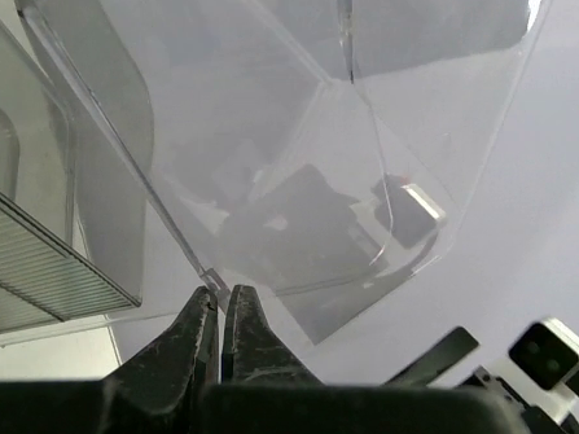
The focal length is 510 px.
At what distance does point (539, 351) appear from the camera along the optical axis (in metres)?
0.398

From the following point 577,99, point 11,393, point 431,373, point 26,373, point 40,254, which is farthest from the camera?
point 577,99

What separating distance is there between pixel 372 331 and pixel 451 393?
66.0cm

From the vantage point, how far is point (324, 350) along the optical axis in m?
0.679

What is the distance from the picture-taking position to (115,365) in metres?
0.591

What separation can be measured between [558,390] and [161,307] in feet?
1.521

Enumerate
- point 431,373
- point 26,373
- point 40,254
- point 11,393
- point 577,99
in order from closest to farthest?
1. point 11,393
2. point 40,254
3. point 431,373
4. point 26,373
5. point 577,99

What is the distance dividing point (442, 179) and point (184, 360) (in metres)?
0.604

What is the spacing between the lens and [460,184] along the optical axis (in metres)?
0.657

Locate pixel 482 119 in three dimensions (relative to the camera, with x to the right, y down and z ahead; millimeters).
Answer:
(230, -116, 635)

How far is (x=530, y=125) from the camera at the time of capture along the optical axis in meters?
0.637

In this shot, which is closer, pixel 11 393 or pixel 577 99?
pixel 11 393

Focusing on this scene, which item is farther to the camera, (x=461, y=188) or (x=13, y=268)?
(x=461, y=188)

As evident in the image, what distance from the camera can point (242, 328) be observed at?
0.344ft

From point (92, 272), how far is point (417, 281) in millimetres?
488

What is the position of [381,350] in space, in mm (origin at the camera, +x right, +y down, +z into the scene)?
(120, 176, 676)

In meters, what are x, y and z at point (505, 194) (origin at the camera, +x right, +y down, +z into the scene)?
(0.264, -0.026, 0.649)

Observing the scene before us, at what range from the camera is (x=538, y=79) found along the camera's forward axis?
630 millimetres

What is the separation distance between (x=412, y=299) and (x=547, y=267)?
0.169 metres

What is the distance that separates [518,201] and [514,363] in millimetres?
296

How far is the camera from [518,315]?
66.7cm

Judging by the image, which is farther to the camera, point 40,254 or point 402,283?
point 402,283

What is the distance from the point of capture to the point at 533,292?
0.663 meters
